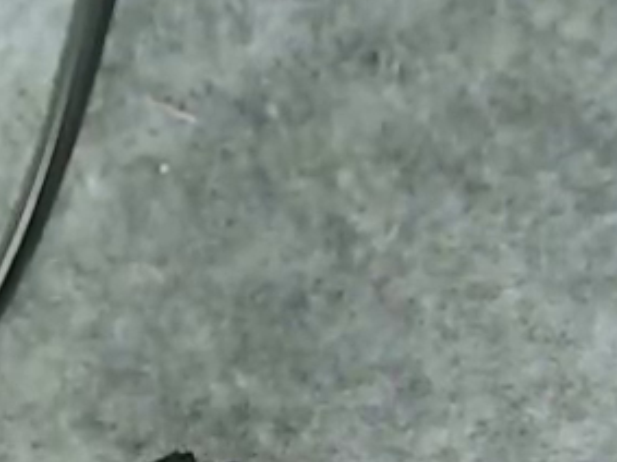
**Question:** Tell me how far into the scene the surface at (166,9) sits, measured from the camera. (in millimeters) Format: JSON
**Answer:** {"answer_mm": 115}

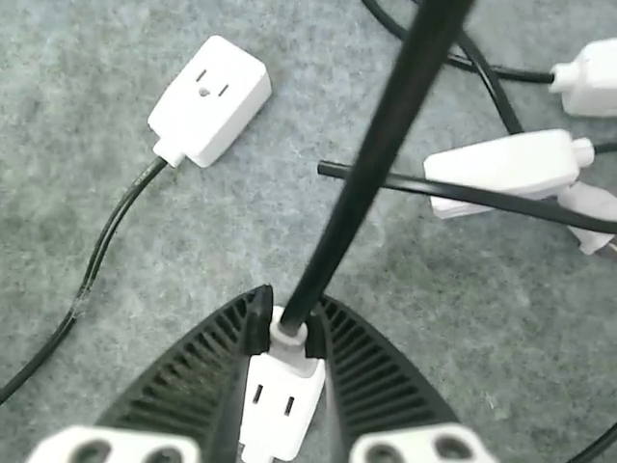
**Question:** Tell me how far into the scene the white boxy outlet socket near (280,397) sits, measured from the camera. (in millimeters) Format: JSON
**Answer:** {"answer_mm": 155}

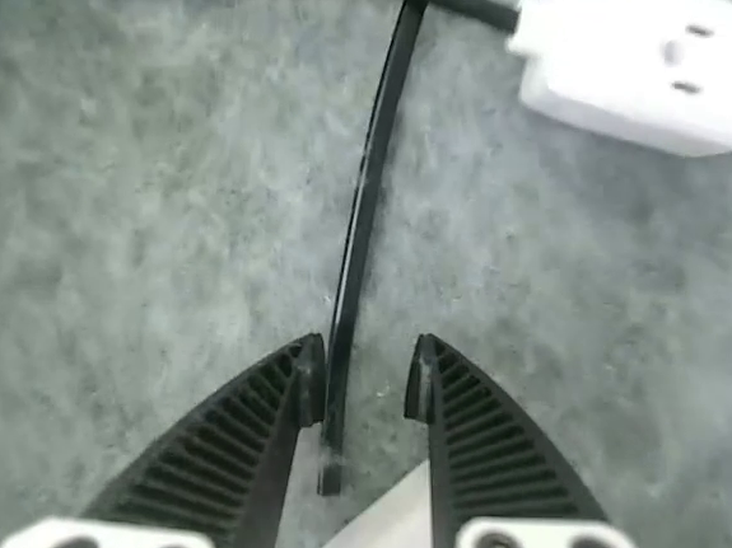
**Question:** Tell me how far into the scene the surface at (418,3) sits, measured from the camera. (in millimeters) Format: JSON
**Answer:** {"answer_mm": 130}

